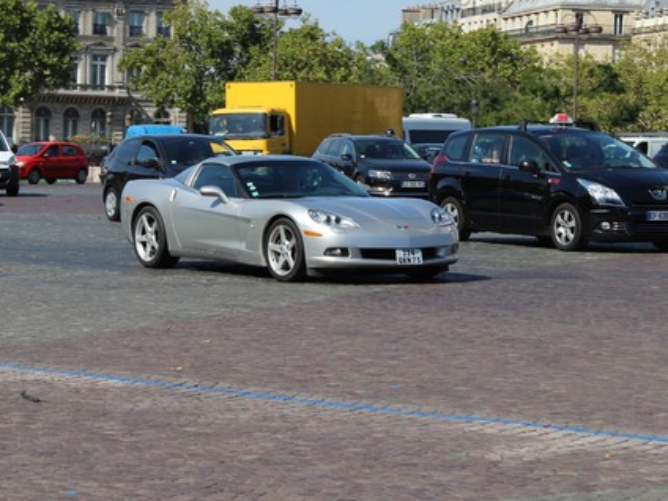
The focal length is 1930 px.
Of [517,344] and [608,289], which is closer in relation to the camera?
[517,344]

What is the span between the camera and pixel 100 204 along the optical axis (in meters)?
43.0

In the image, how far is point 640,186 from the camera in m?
24.2

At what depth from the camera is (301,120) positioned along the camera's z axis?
159 feet

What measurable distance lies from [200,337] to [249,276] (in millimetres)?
6082

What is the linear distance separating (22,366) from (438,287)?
6.98m

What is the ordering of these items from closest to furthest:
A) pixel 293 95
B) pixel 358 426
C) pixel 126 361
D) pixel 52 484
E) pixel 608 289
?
pixel 52 484
pixel 358 426
pixel 126 361
pixel 608 289
pixel 293 95

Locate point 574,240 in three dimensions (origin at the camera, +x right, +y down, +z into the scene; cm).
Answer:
(303, -13, 2443)

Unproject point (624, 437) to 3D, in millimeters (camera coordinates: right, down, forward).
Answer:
(1385, 889, 9250)

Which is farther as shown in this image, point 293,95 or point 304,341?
point 293,95

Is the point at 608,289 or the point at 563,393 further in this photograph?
the point at 608,289

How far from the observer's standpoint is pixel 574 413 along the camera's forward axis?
32.9 feet

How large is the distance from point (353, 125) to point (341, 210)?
32483 millimetres

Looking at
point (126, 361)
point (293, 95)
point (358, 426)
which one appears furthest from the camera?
point (293, 95)

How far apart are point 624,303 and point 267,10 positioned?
56.3m

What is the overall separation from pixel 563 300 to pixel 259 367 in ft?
18.6

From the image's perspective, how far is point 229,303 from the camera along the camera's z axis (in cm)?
1650

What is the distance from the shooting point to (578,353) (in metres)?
12.8

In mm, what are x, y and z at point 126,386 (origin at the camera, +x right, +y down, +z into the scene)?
(-1184, 780, 11005)

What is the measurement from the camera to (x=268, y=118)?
47616mm

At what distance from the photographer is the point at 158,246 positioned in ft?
67.6

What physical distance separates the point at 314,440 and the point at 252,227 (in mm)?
10265

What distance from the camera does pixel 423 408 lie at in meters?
10.2
